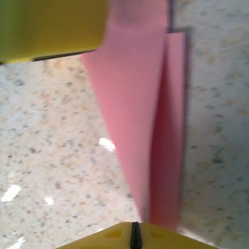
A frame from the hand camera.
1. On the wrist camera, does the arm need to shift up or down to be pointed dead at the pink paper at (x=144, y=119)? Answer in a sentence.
The gripper should go up.
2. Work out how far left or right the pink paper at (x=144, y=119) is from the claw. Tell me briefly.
0.3 cm to the right, more or less.
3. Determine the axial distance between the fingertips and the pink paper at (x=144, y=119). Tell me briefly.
1.9 cm from the fingertips.
